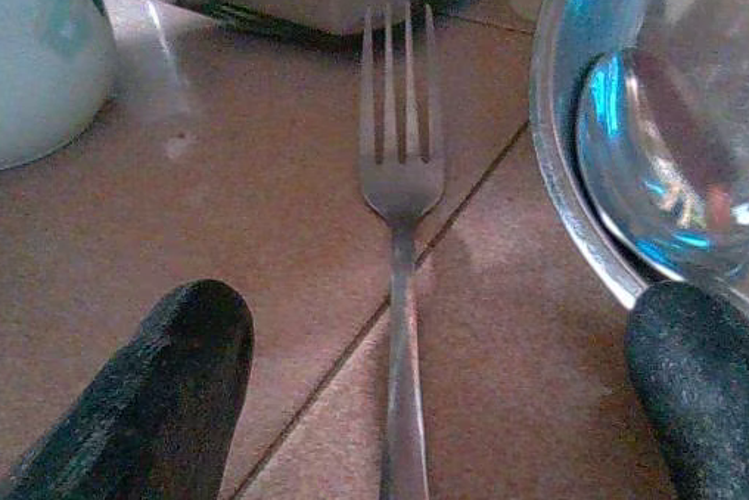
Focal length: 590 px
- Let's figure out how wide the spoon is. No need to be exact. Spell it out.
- three centimetres
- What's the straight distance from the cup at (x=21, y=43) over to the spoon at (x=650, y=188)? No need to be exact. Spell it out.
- fifteen centimetres
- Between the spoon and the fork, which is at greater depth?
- the fork
